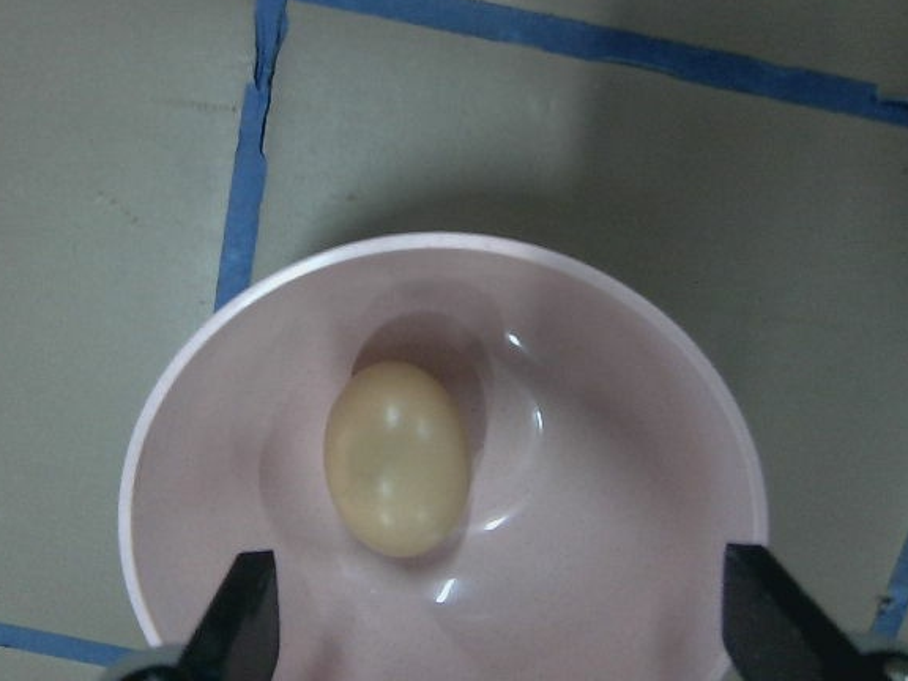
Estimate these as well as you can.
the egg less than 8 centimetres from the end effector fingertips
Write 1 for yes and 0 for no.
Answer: 1
